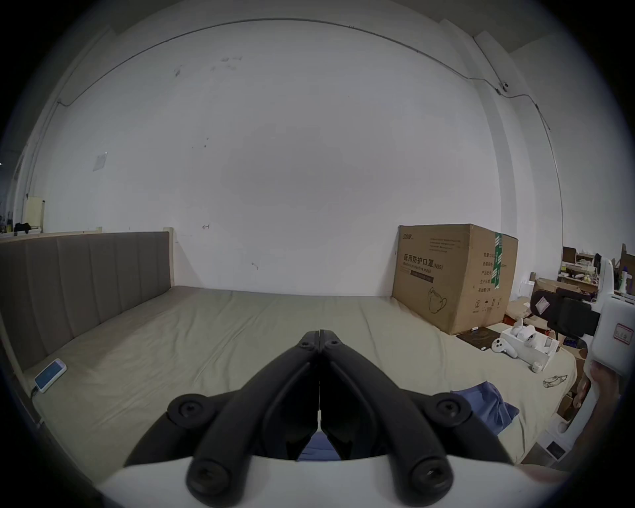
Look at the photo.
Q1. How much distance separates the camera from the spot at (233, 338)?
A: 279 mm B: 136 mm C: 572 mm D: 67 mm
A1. C: 572 mm

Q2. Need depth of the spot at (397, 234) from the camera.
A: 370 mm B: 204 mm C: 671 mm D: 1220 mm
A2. D: 1220 mm

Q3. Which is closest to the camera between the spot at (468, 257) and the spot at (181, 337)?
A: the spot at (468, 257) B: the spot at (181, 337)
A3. B: the spot at (181, 337)

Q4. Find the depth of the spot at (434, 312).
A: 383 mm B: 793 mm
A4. B: 793 mm

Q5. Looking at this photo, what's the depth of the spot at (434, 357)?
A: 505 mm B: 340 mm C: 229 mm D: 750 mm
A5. A: 505 mm

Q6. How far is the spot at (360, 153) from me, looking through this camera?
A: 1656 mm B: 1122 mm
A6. B: 1122 mm

